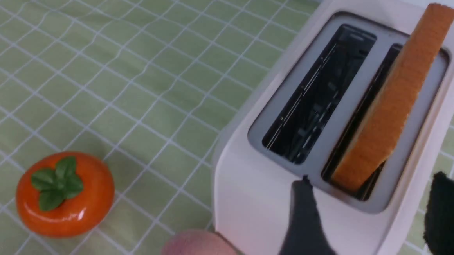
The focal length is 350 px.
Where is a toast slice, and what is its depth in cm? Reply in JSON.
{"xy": [373, 142], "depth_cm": 18.4}
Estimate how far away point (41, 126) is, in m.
0.450
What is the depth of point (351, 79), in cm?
29.2
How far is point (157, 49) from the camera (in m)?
0.518
